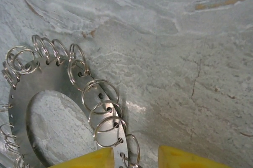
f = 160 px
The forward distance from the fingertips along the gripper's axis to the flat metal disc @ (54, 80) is 5.6 cm.
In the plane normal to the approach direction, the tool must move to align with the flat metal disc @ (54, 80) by 6.7 cm to the left and 2.4 cm up.
